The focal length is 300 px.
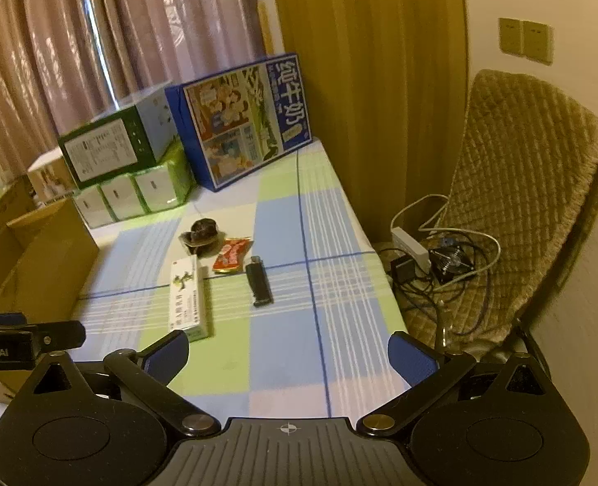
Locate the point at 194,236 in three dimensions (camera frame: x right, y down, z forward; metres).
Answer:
(-0.156, -0.011, 0.443)

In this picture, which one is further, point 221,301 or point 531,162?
point 531,162

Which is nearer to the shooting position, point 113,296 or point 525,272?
point 113,296

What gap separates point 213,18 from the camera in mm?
1196

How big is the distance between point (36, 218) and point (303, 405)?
590 mm

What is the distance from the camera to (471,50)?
0.645 metres

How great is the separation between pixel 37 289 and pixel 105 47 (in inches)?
56.61

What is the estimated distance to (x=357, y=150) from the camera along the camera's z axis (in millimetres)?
826

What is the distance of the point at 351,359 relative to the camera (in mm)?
297

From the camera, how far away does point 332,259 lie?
418 mm

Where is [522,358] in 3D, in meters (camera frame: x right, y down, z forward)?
(0.068, 0.034, 0.070)

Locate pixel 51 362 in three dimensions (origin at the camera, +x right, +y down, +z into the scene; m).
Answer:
(-0.070, 0.033, 0.062)

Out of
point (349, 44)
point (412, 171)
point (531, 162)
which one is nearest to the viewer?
point (531, 162)

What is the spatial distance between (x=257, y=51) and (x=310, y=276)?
4.503 ft

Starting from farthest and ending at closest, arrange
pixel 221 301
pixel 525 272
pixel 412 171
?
pixel 412 171, pixel 525 272, pixel 221 301

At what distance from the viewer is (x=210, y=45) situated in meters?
1.278

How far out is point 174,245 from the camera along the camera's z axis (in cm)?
49.8

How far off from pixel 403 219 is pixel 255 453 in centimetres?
99.0

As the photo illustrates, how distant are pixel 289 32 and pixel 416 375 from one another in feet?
2.471

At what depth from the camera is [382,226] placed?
998mm

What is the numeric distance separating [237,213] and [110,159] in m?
0.289

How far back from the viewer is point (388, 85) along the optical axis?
0.720 metres

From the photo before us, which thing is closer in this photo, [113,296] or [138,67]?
[113,296]
